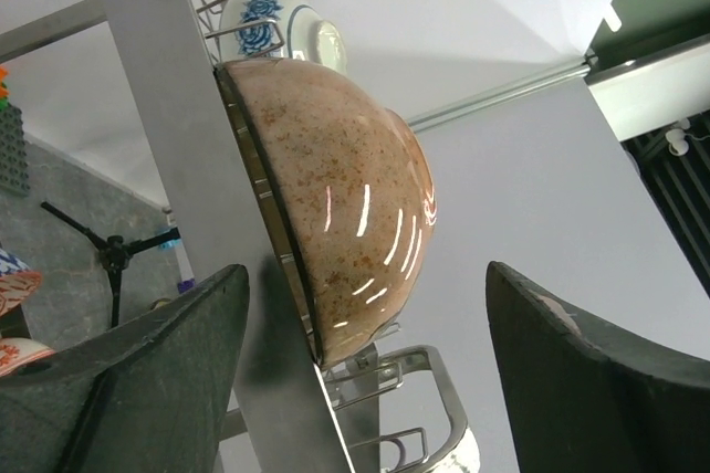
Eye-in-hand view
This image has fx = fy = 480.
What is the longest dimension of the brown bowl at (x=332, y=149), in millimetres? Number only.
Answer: 98
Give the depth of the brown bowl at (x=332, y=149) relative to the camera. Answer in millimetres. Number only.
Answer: 148
